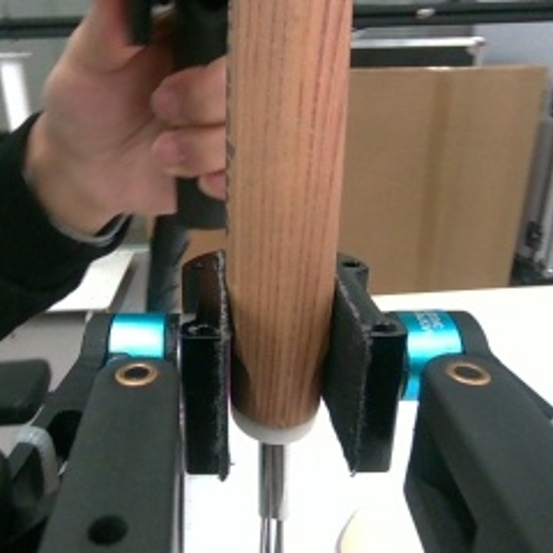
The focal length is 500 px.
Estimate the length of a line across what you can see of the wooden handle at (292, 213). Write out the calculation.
Physical span ≈ 1.8 cm
Endpoints: (228, 211), (337, 216)
Span in the image = √((337 - 228)² + (216 - 211)²) = 109 px
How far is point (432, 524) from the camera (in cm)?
6.9
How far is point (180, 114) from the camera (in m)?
0.17
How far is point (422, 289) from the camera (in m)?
1.92
